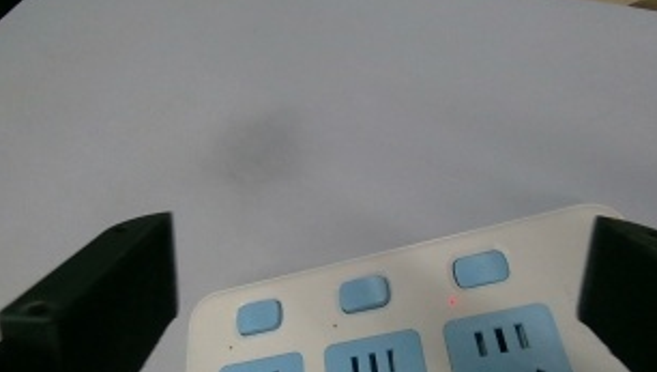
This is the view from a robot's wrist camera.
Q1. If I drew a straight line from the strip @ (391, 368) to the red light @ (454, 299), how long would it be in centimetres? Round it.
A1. 3

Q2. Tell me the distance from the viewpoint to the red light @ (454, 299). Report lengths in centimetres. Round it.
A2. 16

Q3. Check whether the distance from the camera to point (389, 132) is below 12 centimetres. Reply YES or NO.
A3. NO.

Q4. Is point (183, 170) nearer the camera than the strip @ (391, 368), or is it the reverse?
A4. strip @ (391, 368)

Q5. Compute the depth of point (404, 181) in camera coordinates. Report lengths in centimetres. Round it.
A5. 22

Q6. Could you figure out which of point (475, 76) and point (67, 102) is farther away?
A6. point (67, 102)

